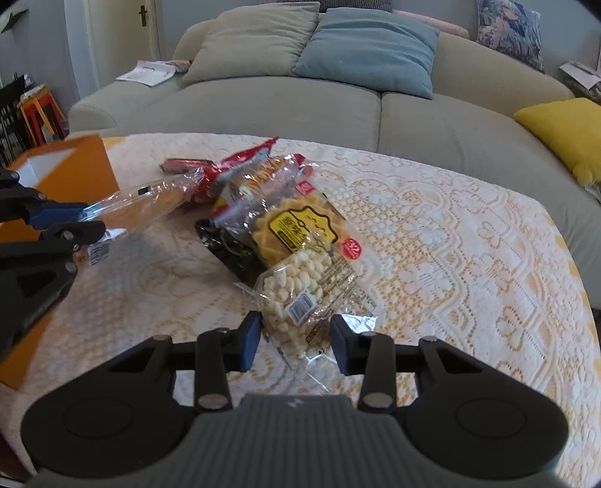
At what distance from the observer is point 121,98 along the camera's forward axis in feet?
2.243

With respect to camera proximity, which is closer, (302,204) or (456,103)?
(302,204)

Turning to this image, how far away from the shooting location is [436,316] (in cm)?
22.6

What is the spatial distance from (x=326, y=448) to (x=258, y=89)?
795 mm

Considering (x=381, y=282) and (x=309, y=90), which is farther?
(x=309, y=90)

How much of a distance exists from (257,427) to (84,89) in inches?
102.64

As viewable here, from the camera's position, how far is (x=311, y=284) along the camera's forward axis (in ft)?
0.463

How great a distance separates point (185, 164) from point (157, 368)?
1.194ft

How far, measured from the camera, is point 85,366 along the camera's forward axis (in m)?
0.182

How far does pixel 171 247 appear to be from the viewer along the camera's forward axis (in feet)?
0.926

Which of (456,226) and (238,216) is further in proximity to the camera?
(456,226)

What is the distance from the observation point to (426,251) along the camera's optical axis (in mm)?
280

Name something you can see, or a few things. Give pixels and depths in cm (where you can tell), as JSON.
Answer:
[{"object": "grey sofa", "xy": [300, 105], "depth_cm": 58.5}, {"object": "yellow waffle-cookie pack", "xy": [297, 229], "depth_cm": 22.5}, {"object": "lace tablecloth", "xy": [450, 244]}, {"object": "biscuit pack", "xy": [258, 180], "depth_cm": 25.1}, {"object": "dark packet", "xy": [228, 247], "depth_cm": 23.9}, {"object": "orange box", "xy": [68, 165], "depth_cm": 21.7}]

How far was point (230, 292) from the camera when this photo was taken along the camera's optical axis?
9.62 inches

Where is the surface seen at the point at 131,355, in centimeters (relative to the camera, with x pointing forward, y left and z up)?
(7.3, 5.2, -3.2)

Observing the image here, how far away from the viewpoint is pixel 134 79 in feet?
2.514

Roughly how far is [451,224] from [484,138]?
1.294 feet

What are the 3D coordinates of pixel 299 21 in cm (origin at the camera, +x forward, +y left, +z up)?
(76.8, -0.8, 84.2)
